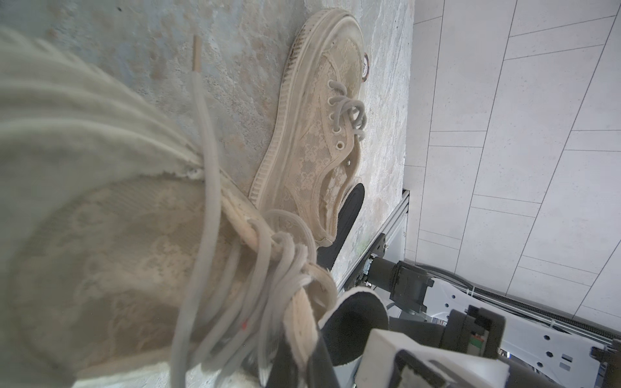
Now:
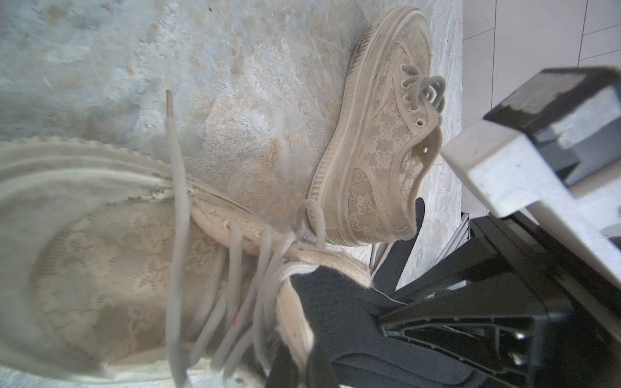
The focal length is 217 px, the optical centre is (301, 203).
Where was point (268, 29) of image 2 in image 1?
[192, 27]
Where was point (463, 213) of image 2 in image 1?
[404, 191]
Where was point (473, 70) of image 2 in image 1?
[422, 57]
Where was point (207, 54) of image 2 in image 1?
[120, 59]
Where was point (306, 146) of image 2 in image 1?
[241, 145]
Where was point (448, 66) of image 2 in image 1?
[396, 53]
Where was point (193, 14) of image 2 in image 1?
[99, 15]
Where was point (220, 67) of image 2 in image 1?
[137, 73]
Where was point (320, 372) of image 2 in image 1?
on the gripper
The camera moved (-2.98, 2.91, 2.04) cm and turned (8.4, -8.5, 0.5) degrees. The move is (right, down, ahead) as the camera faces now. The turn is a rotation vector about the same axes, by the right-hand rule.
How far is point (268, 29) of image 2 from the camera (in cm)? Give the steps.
Match in image 1: (192, 27)
Lens distortion: small, but non-square pixels can throw off triangulation
Estimated depth: about 16.6 cm
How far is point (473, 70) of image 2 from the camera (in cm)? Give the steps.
Match in image 1: (422, 57)
Lens distortion: small, but non-square pixels can throw off triangulation
Estimated depth: about 50.8 cm
